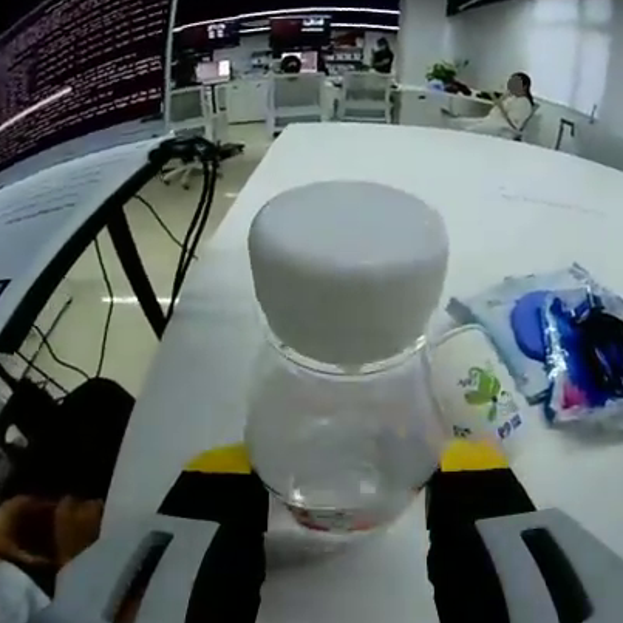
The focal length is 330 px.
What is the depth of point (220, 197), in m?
2.398
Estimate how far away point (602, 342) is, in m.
0.226
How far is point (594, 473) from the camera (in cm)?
16.5
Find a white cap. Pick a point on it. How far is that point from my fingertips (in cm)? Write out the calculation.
Where the fingertips would meet: at (340, 428), depth ≈ 12.4 cm
White cap: at (347, 255), depth ≈ 4.7 cm
Forward = object depth - fingertip depth = 4.7 - 12.4 = -7.7 cm
Right of the fingertips ≈ 0.3 cm
Down from the fingertips ≈ -5.7 cm
Total distance = √(forward² + right² + down²) = √((-7.7)² + 0.3² + (-5.7)²) = 9.6 cm
